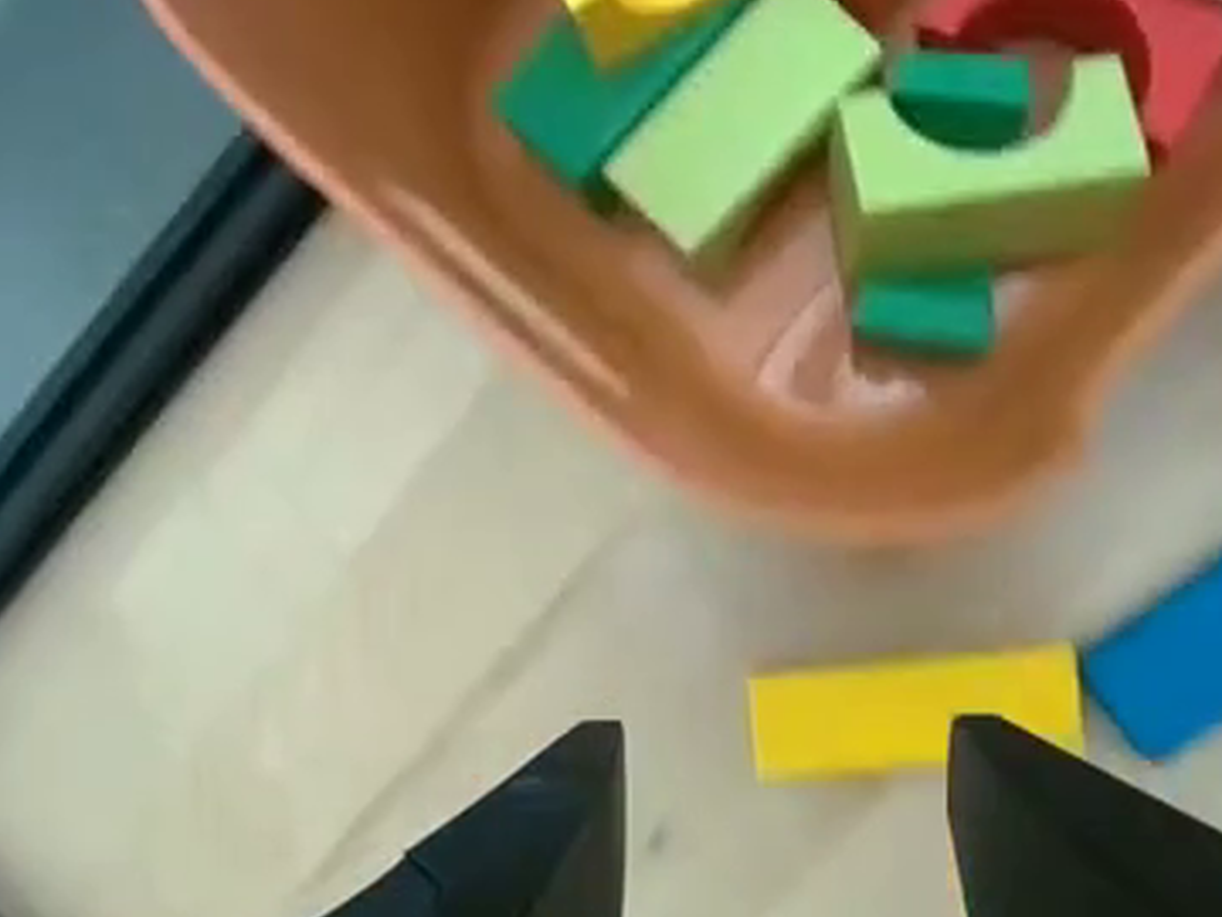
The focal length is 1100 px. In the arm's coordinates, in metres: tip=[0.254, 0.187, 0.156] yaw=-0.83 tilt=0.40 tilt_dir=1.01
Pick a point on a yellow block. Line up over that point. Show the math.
Yellow block: pixel (911, 711)
Going straight down, the gripper lands at: (803, 697)
Offset right in the image ≈ 0.026 m
Offset up in the image ≈ -0.003 m
Image right, in the arm's axes = (cos(yaw), sin(yaw)) = (cos(-0.83), sin(-0.83)) = (0.675, -0.738)
Image up, in the arm's axes = (-sin(yaw), cos(yaw)) = (0.738, 0.675)
Move = offset right * image right + offset up * image up = 0.026 * (0.675, -0.738) + (-0.003) * (0.738, 0.675) = (0.015, -0.021) m
New position = tip + move = (0.254, 0.187) + (0.015, -0.021) = (0.269, 0.166) m
Distance to move = sqrt(0.015^2 + (-0.021)^2) = 0.026 m
Lined up before moving (within 0.02 m)? 0.026 >= 0.02, so no
